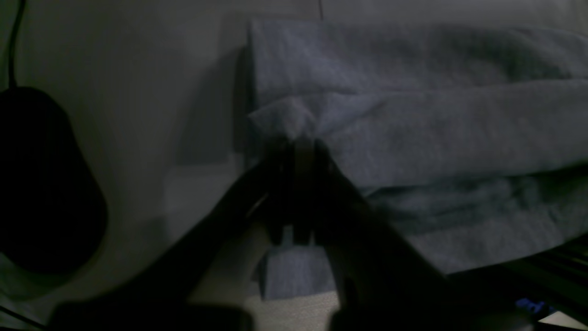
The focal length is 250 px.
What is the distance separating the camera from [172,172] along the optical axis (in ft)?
0.537

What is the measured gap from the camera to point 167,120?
0.161 metres

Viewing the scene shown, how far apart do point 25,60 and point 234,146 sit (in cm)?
14.0

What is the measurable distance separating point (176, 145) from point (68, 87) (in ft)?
0.247

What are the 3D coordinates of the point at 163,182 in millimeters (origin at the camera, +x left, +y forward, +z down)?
(89, 163, 10)

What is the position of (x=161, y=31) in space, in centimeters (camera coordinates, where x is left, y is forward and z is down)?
(8.8, 16.0, -8.8)

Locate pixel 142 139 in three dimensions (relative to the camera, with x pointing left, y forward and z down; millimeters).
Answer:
(101, 160, -18)

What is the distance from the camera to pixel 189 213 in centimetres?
16.6

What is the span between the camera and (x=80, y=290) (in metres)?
0.159

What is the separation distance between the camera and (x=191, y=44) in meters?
0.162

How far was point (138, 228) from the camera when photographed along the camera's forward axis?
162 mm

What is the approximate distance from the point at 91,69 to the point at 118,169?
6.5 centimetres

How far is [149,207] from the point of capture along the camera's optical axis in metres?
0.163

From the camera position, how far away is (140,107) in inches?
6.27

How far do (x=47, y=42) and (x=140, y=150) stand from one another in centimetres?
8.9

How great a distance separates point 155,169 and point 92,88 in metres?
0.064

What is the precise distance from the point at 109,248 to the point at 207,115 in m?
0.107

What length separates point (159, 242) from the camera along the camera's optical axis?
0.164 meters
